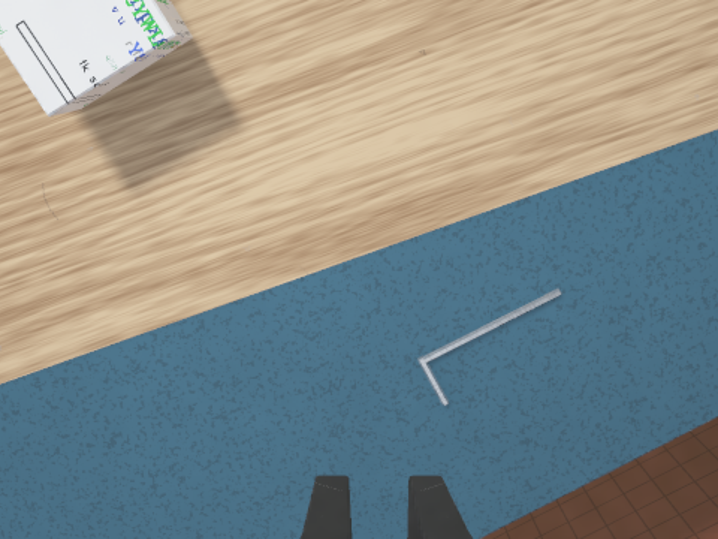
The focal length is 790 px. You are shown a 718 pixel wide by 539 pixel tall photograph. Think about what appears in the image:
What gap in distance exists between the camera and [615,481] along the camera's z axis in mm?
704

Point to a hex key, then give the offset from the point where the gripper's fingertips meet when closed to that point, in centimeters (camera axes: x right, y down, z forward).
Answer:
[473, 336], offset (4.5, -2.0, 18.2)

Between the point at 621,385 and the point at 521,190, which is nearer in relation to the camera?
the point at 521,190

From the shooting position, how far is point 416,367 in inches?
13.55

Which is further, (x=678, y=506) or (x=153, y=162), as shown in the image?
(x=678, y=506)

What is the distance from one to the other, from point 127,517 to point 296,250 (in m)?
0.147

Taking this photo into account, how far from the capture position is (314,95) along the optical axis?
311 millimetres

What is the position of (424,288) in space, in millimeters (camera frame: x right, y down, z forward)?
(27, 8, 335)

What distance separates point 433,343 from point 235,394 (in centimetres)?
8.9

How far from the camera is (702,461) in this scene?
67.0 cm

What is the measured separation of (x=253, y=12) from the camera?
30.1 cm

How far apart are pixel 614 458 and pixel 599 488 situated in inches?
14.73

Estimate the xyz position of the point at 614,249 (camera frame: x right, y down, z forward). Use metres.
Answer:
(0.106, -0.008, 0.335)

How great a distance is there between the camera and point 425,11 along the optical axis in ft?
1.001

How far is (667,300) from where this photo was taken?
342 mm

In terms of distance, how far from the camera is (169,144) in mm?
313

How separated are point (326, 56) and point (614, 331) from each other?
168mm
